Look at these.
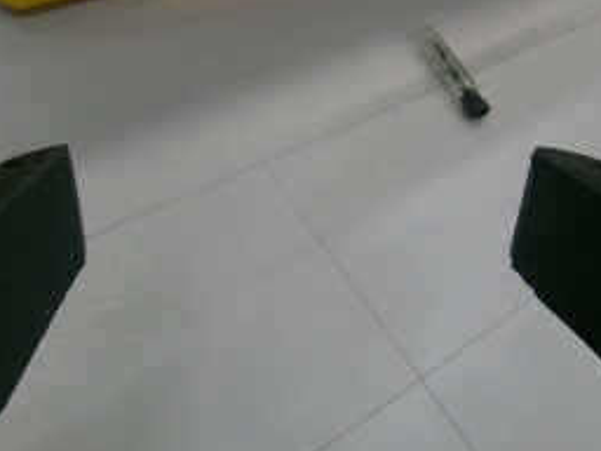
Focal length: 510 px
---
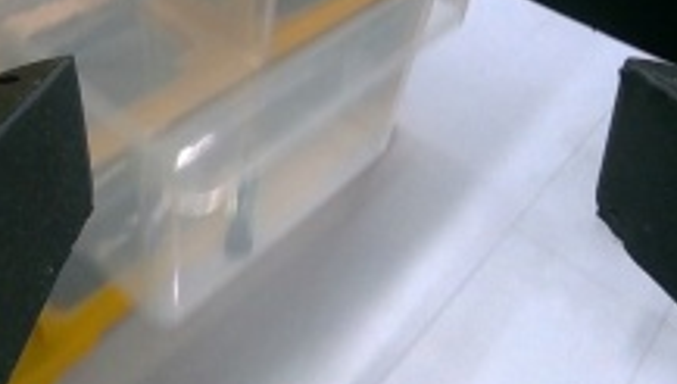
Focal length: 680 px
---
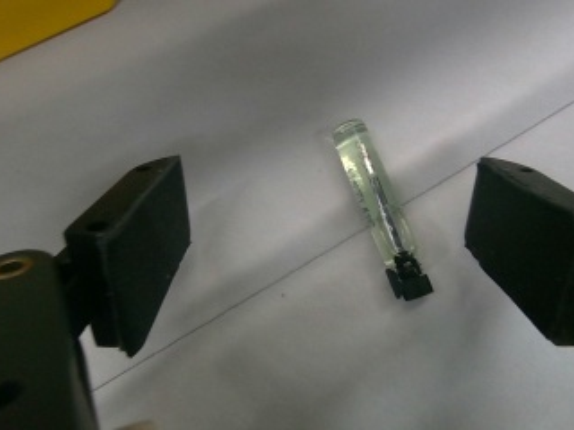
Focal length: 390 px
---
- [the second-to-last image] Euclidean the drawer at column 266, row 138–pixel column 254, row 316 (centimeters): 20.1
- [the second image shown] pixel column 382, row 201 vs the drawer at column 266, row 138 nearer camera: drawer at column 266, row 138
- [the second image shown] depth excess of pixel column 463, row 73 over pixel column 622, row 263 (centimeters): 10.7
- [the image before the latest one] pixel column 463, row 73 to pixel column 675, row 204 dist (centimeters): 43.1
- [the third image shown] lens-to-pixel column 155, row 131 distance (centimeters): 12.0
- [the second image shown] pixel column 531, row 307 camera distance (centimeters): 37.2
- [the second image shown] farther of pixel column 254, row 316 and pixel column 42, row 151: pixel column 254, row 316
